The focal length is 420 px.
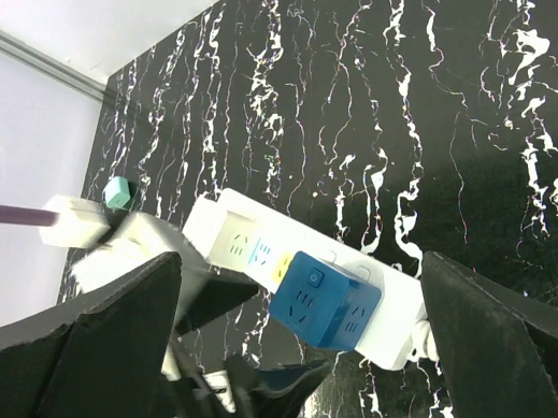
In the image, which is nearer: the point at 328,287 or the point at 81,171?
the point at 328,287

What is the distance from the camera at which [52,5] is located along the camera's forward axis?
2.676 feet

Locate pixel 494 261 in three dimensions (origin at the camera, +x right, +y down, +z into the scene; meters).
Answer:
(0.178, 0.044, 0.338)

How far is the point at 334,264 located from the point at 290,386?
172mm

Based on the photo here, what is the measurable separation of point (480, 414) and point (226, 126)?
0.59 meters

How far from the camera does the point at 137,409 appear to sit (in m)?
0.11

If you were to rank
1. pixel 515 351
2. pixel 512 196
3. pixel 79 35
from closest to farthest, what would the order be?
pixel 515 351 → pixel 512 196 → pixel 79 35

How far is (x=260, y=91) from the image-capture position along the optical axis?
613 millimetres

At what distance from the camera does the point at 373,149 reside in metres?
0.45

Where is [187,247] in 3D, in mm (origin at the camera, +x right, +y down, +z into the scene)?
(-41, 18, 195)

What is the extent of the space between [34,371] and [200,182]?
57.5 centimetres

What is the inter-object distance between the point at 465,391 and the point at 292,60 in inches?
21.53

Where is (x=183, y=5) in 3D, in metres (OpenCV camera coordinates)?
(-0.181, -0.386, 0.805)

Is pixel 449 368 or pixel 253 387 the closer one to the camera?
pixel 449 368

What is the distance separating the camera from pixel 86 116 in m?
1.00

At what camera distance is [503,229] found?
0.34 m

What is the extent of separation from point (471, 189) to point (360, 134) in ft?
0.48

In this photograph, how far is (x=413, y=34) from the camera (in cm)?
46.5

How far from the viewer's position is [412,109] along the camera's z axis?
43.5 centimetres

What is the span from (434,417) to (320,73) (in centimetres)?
41.0

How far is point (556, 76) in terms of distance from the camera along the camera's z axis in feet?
1.15

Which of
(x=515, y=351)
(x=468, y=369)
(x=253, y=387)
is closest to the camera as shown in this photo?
(x=515, y=351)
